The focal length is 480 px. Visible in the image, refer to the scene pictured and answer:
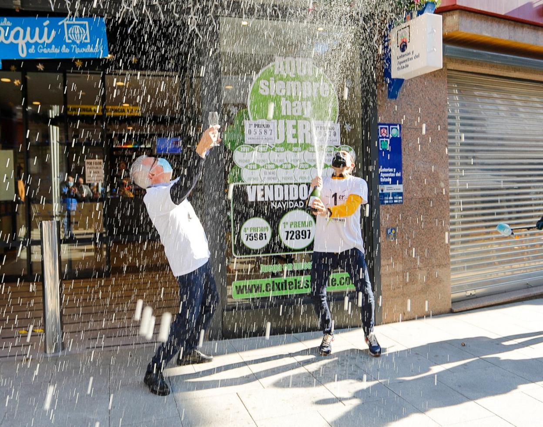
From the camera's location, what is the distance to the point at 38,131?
28.3 feet

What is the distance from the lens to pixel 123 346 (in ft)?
16.1

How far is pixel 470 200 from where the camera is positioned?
675 cm

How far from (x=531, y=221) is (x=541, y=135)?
139cm

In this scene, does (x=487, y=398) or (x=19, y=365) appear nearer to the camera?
(x=487, y=398)

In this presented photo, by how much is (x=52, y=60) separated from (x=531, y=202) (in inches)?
321

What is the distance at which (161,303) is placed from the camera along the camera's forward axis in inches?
266

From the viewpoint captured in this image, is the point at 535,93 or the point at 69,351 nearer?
the point at 69,351

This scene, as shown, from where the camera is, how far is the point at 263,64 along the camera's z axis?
5.39 m

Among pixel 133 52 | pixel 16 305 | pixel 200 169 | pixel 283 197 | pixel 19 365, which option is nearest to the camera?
pixel 200 169

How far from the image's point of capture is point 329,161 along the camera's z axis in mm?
5570

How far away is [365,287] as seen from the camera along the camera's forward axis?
4.52 metres

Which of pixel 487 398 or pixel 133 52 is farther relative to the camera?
pixel 133 52

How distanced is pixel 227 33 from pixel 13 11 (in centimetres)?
267

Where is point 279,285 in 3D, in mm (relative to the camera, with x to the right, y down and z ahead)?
(91, 821, 5410)

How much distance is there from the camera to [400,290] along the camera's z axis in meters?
5.86

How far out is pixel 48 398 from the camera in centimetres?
372

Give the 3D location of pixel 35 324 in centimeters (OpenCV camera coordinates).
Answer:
(-285, 134, 576)

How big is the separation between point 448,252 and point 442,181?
3.08 ft

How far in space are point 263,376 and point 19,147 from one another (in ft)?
22.4

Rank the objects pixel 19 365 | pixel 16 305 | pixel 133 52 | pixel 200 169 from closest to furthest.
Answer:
1. pixel 200 169
2. pixel 19 365
3. pixel 16 305
4. pixel 133 52

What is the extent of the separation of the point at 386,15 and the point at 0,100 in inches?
267

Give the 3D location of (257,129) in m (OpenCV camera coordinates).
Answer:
(-0.15, -0.94, 5.35)
